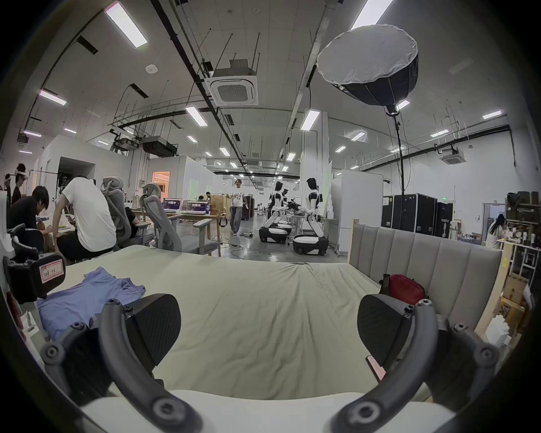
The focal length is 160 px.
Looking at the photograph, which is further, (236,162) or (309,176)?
(236,162)

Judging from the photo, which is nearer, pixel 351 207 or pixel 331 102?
pixel 351 207

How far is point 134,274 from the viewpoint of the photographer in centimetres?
67.1

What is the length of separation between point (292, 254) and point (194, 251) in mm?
2132

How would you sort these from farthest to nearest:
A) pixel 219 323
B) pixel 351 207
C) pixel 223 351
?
pixel 351 207
pixel 219 323
pixel 223 351

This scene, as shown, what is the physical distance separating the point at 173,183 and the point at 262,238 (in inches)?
207.64

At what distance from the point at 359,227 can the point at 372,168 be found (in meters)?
7.918

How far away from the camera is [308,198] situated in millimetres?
3076

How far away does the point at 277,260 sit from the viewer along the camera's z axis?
267.2cm

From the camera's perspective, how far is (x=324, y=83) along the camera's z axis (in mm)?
3731

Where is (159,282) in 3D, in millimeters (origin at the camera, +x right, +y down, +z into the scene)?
(-595, 348, 678)

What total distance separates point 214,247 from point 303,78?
4.325 m

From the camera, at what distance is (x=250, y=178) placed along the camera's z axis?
7.782 m

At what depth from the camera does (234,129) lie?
7.145 meters

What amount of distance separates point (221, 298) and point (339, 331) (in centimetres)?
52.2

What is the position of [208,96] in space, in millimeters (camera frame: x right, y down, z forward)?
(-1581, -3086, 3156)

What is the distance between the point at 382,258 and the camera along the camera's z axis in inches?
31.62

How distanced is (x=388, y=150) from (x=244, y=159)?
7682 millimetres

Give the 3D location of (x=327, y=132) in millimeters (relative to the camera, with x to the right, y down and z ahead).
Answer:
(2339, -3485, 5754)

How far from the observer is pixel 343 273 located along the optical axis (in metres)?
1.010

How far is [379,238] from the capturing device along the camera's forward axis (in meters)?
0.860

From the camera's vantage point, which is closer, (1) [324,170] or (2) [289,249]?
(2) [289,249]

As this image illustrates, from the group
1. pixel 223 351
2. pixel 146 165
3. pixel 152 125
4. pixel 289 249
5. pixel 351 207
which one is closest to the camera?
pixel 223 351
